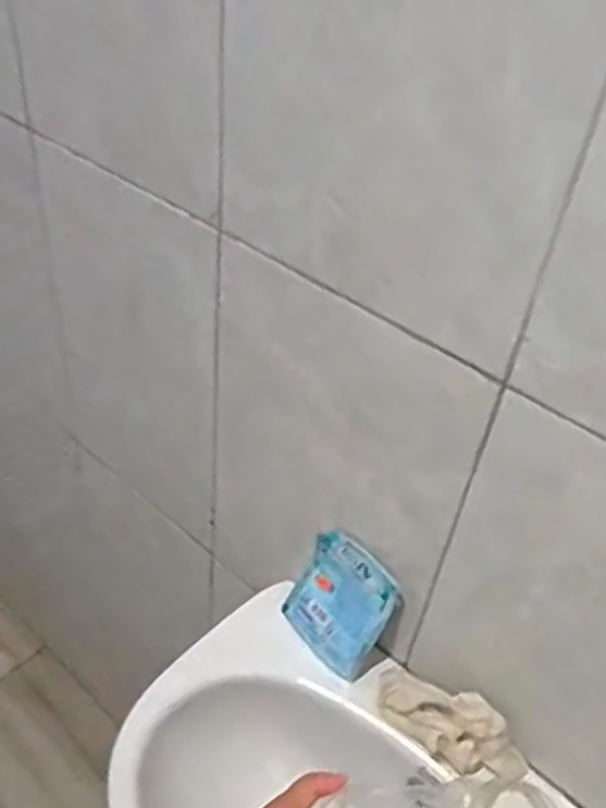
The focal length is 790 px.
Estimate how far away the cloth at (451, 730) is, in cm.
63.1
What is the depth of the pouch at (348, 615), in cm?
68.7
